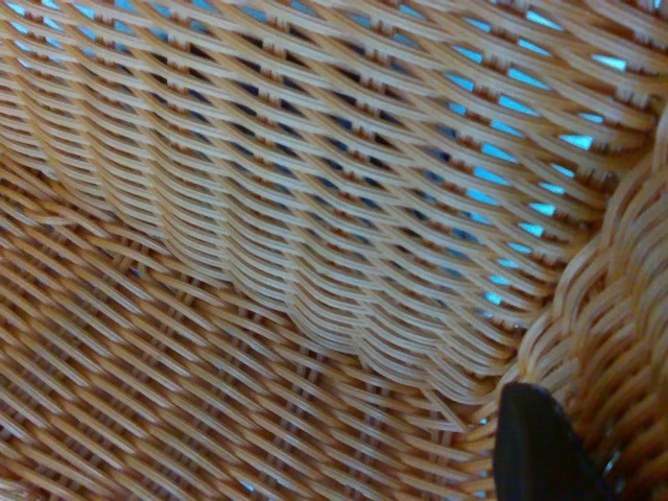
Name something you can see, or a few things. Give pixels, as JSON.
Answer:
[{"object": "brown weave", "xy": [272, 240]}]

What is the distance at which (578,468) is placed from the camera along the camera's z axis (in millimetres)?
96
